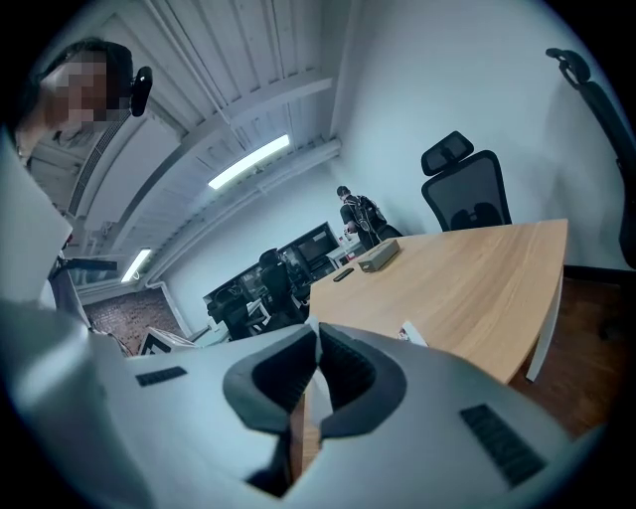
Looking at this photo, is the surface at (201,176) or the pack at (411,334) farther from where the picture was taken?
surface at (201,176)

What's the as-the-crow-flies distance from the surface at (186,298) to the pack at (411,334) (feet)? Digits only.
14.8

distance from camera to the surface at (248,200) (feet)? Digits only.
8.3

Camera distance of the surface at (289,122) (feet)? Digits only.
6.5

